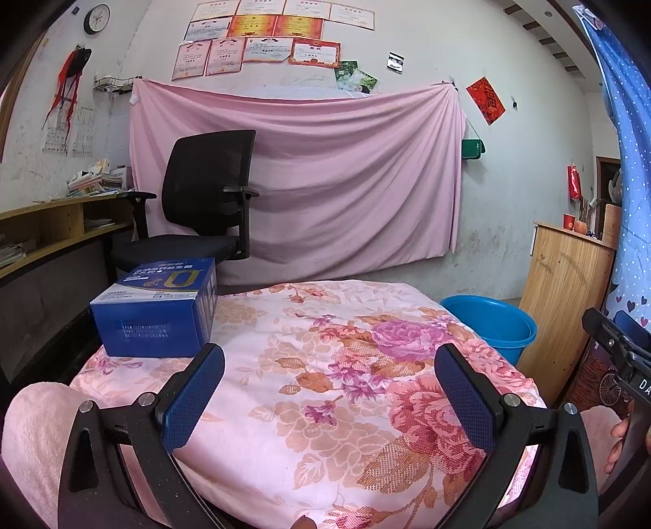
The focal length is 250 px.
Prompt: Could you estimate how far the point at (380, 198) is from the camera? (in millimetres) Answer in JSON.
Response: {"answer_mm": 1286}

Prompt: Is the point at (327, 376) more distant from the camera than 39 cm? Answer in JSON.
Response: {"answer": false}

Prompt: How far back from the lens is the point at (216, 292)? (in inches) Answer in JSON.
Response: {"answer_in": 15.9}

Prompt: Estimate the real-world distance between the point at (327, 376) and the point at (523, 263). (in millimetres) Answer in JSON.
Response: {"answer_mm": 2338}

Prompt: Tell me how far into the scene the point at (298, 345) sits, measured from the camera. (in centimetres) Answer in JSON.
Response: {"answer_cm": 29.6}

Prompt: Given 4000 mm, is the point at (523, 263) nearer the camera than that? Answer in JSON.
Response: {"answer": true}

